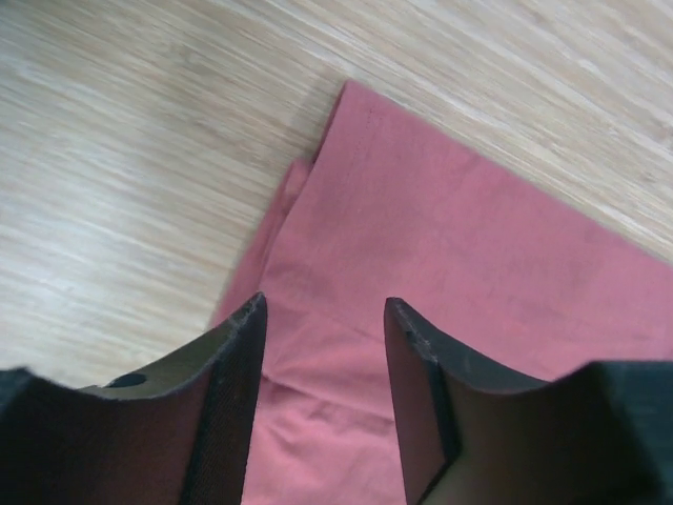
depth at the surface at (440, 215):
22 cm
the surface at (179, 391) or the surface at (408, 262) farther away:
The surface at (408, 262)
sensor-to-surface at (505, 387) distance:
7 cm
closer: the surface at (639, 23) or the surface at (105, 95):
The surface at (105, 95)
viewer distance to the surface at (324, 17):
19 cm
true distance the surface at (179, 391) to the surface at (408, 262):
17 cm
